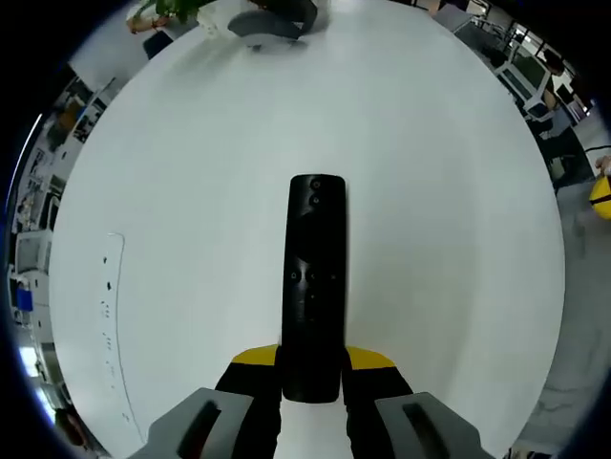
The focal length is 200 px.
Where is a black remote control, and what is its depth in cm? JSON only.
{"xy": [315, 249], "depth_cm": 11.6}
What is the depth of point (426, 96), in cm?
16.3
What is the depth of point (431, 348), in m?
0.120
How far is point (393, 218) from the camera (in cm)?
13.9
